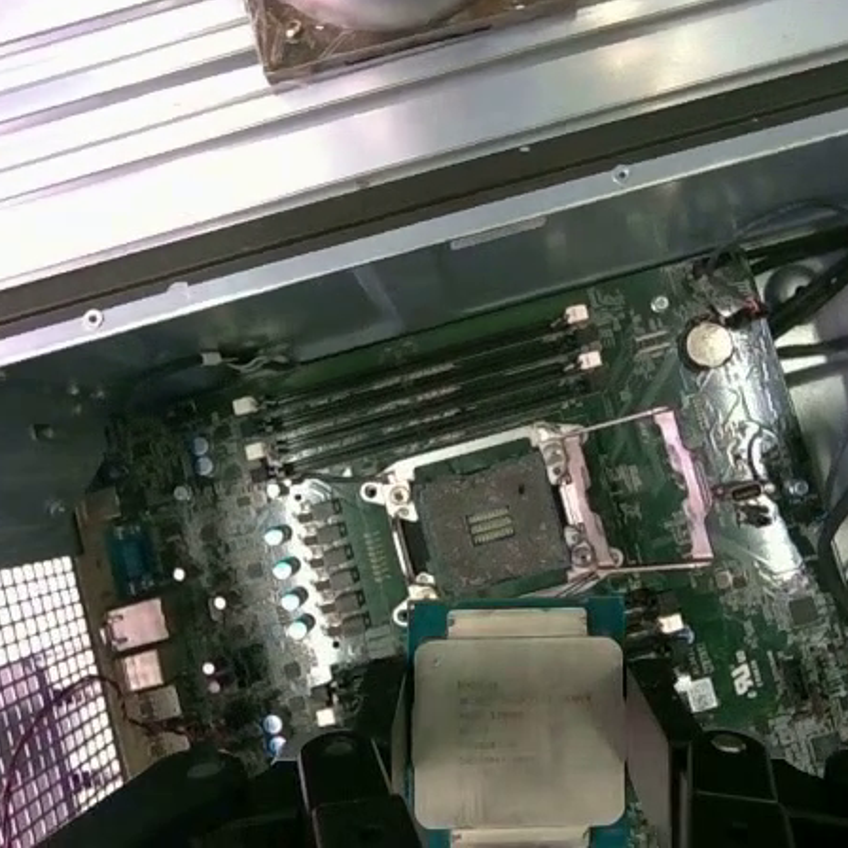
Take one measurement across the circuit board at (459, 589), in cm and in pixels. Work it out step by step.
Actual size ≈ 28.8 cm
Edge pixels: (162, 665), (817, 499)
Apparent size = √((817 − 162)² + (665 − 499)²) = 676 px
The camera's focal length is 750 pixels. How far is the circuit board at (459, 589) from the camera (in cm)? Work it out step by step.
Distance from the camera = focal length × actual size / apparent size = 750 × 28.8 / 676 = 32.0 cm
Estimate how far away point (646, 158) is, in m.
0.189
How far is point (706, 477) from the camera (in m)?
0.330
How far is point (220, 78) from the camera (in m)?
0.373
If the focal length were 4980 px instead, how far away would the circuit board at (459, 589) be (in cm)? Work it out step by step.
Distance from the camera = focal length × actual size / apparent size = 4980 × 28.8 / 676 = 212.2 cm
